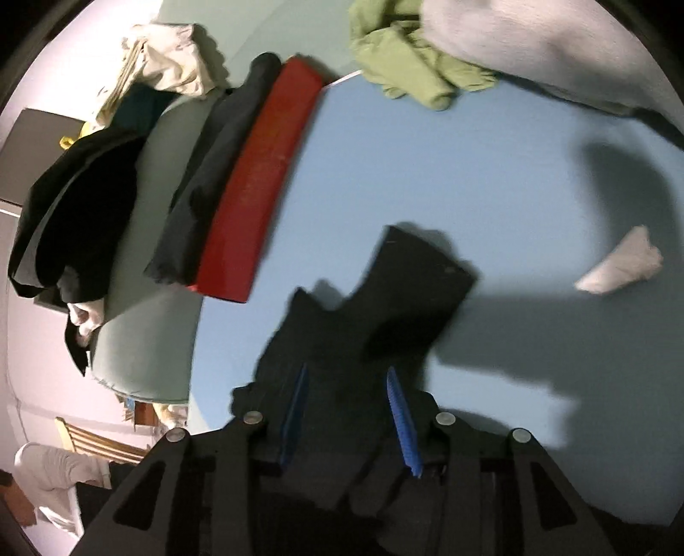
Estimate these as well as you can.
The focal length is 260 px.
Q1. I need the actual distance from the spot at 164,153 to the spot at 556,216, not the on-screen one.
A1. 59.8 cm

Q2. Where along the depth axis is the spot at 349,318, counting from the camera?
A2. 21.4 cm

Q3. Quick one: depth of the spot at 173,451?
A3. 5.5 cm

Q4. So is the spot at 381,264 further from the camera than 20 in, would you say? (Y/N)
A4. N

